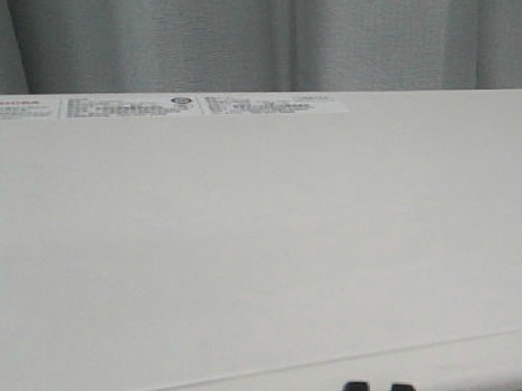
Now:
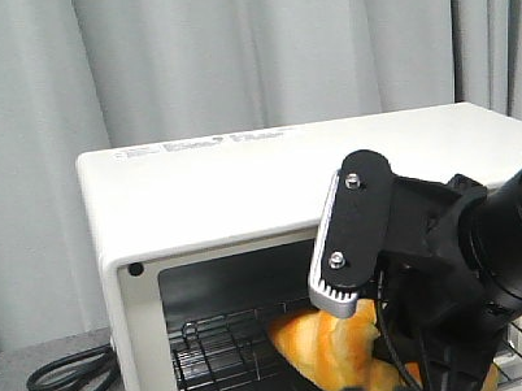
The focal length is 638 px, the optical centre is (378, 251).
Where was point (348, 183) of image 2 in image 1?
moved
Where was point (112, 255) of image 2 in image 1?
out of view
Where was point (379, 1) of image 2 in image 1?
out of view
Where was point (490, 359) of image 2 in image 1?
moved
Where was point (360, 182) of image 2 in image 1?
moved
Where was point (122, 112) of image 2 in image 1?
[53, 27]
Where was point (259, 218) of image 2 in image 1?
out of view
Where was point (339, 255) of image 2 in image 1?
moved
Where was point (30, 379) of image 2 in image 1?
out of view
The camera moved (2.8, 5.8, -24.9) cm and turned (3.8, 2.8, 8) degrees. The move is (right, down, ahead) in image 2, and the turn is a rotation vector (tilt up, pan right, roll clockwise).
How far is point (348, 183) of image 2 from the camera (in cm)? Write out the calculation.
Same point in image 1: it moved, so can't triangulate
Depth ≈ 28.4 cm
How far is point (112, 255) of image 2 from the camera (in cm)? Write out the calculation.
Same point in image 1: out of view, so can't triangulate
Depth ≈ 32.6 cm
